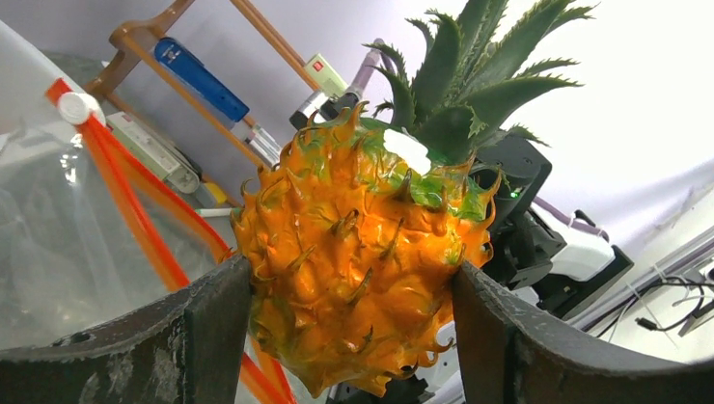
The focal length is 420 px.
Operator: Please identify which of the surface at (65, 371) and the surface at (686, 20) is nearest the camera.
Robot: surface at (65, 371)
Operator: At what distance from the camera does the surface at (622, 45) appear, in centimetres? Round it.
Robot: 78
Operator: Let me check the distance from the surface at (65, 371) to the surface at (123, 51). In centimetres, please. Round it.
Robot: 66
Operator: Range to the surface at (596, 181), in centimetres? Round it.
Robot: 85
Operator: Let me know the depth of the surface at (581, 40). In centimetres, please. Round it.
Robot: 78
